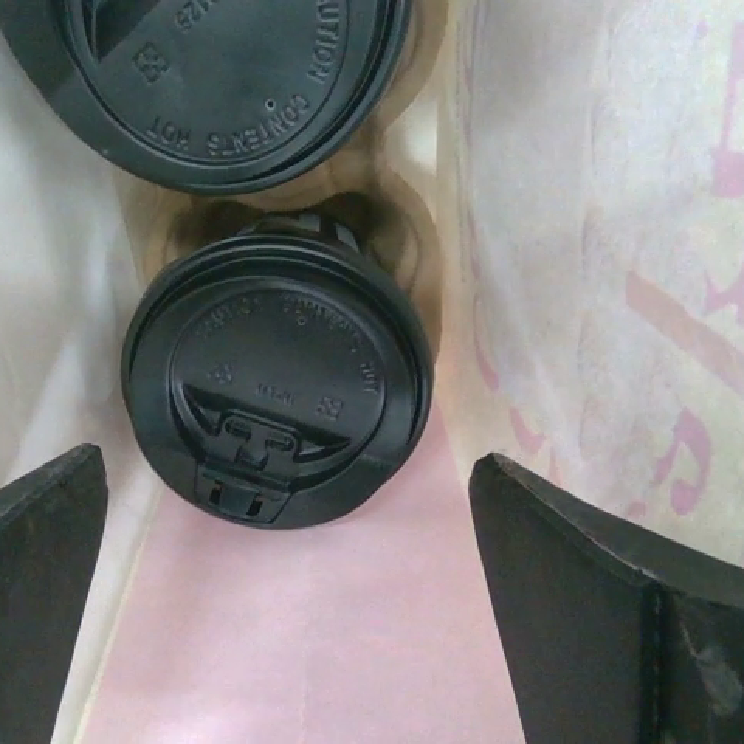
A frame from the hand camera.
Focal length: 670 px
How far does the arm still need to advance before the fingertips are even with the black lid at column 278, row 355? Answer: approximately 4.4 cm
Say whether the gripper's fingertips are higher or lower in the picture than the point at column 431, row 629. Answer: higher
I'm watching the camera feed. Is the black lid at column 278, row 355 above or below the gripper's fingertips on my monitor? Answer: above
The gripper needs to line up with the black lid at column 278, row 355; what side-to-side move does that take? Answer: 0.3 cm to the left
